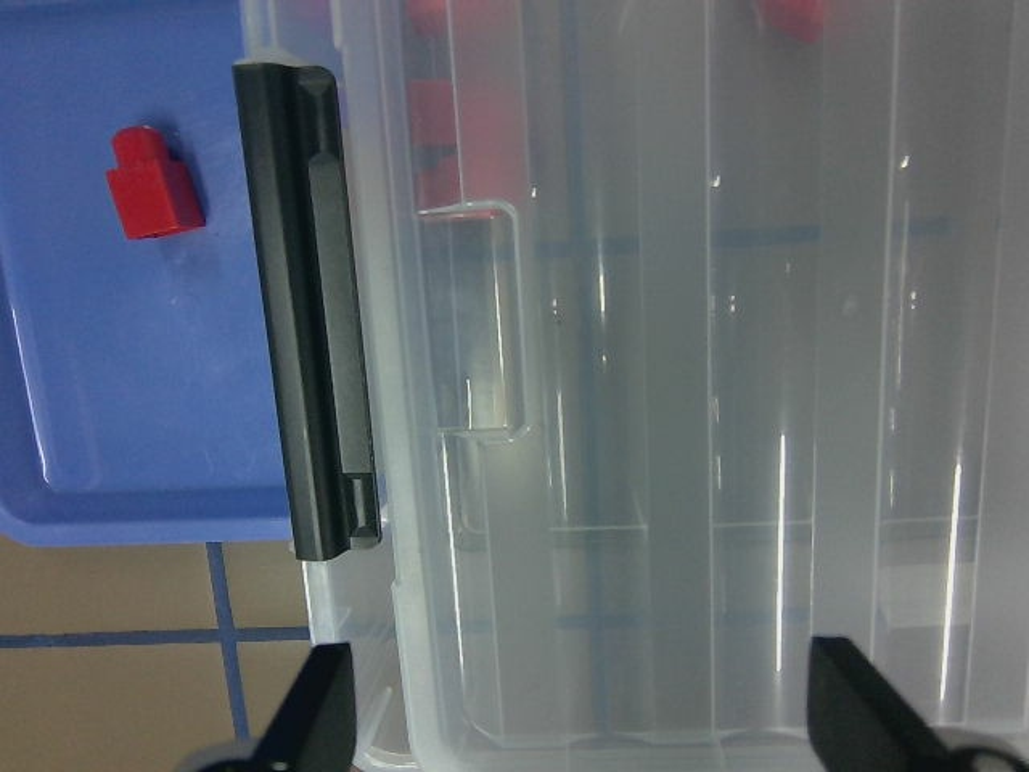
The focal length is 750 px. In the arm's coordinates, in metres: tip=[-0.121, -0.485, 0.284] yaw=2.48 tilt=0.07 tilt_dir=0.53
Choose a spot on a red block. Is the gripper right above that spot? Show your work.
Red block: at (151, 185)
Going straight down, the gripper lands at: (555, 399)
Error right in the picture ≈ -0.216 m
Error up in the picture ≈ 0.127 m
Picture right, in the arm's axes = (cos(yaw), sin(yaw)) = (cos(2.48), sin(2.48)) = (-0.789, 0.614)
Picture up, in the arm's axes = (-sin(yaw), cos(yaw)) = (-0.614, -0.789)
Move = error right × picture right + error up × picture up = -0.216 × (-0.789, 0.614) + 0.127 × (-0.614, -0.789) = (0.092, -0.233) m
Goal = tip + move = (-0.121, -0.485) + (0.092, -0.233) = (-0.029, -0.718) m
Distance to move = √(0.092² + (-0.233)²) = 0.251 m
Lined up (within 0.02 m)? 0.251 ≥ 0.02, so no
